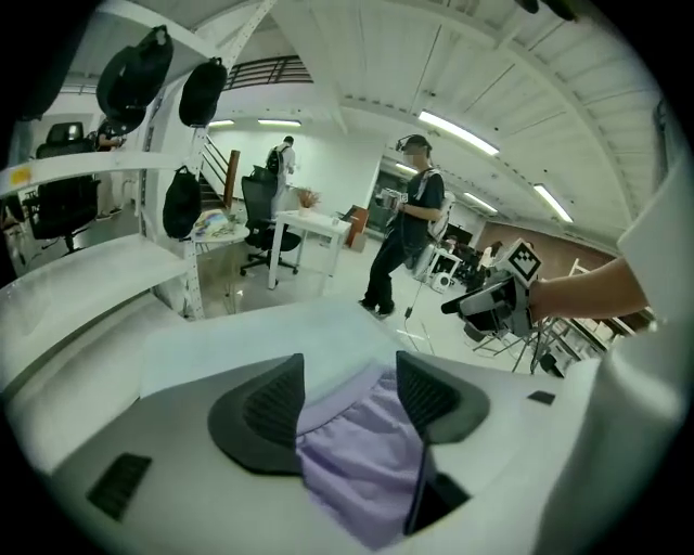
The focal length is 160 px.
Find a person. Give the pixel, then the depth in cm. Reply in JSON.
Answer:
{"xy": [403, 234], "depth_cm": 123.4}

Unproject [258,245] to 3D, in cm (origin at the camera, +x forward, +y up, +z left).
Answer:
(152.0, 31.5, 89.6)

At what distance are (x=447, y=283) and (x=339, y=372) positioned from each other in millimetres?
3503

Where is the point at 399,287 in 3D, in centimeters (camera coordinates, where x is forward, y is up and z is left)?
(270.8, -19.2, -89.3)

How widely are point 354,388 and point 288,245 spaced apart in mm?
1594

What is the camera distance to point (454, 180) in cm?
380.5

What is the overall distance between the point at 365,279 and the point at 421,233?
4.799 ft

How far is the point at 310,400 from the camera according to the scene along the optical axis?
25.5 centimetres

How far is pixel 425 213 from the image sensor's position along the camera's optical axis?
108.1 centimetres

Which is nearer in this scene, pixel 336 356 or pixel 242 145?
pixel 336 356

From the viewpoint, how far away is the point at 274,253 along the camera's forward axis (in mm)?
1421

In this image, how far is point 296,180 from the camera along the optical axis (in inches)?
148.06

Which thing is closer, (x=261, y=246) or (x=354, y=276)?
(x=261, y=246)

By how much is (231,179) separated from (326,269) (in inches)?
133.96

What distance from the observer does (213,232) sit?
27.91 inches

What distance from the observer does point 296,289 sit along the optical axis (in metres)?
1.73

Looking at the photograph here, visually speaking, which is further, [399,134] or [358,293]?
[399,134]

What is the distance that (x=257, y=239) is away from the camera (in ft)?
4.87
